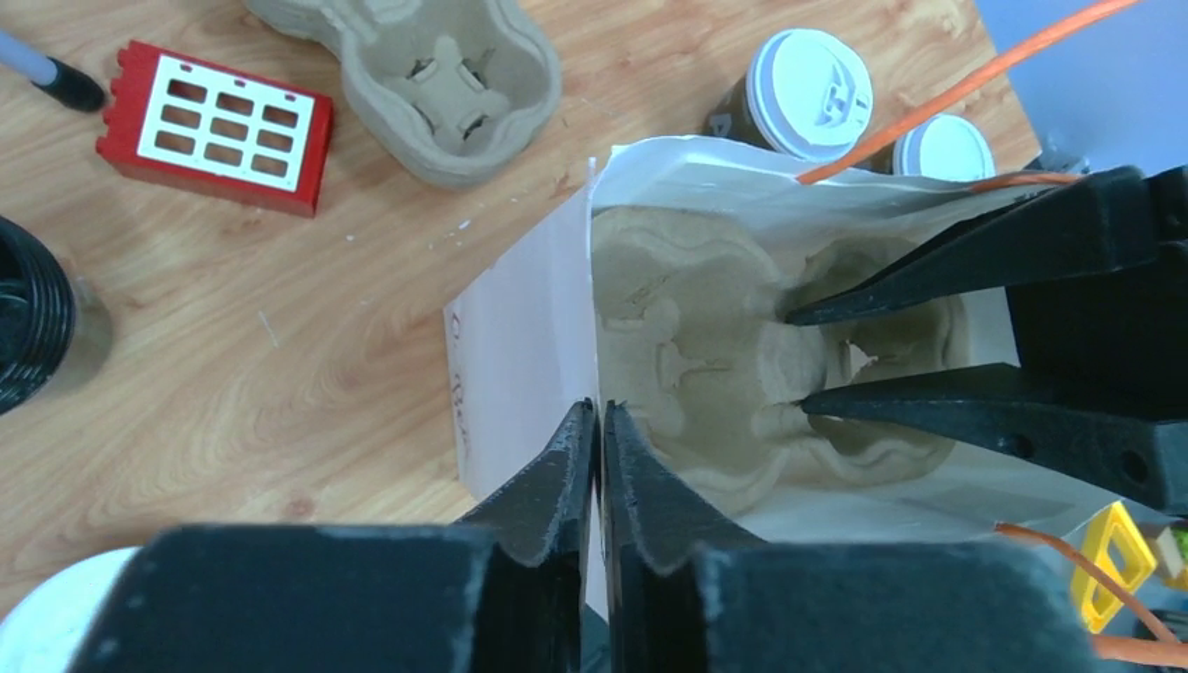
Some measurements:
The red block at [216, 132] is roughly 67 millimeters across.
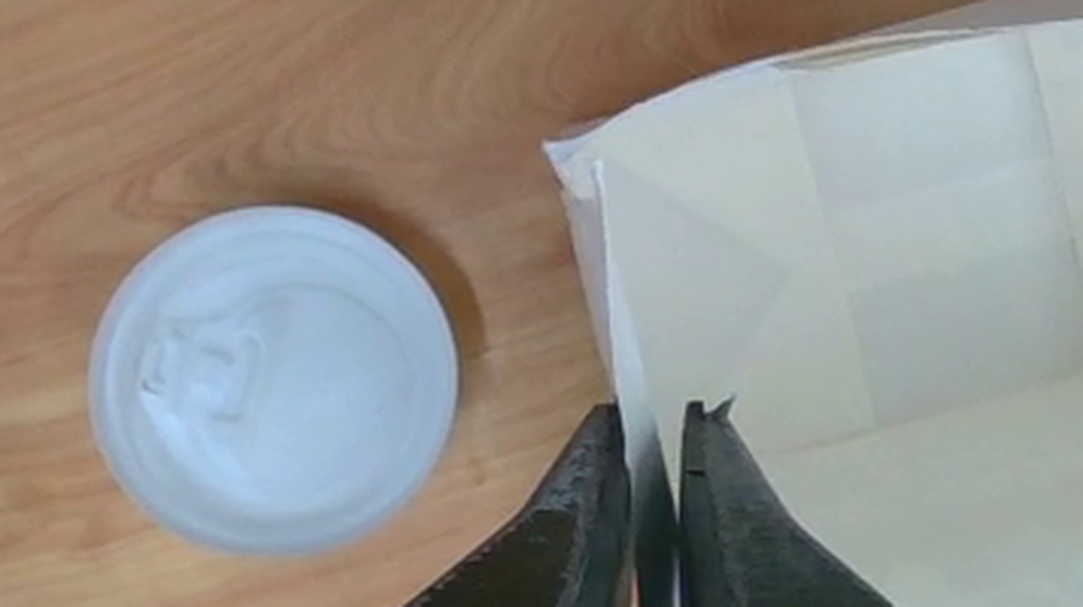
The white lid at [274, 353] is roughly 92 millimeters across.
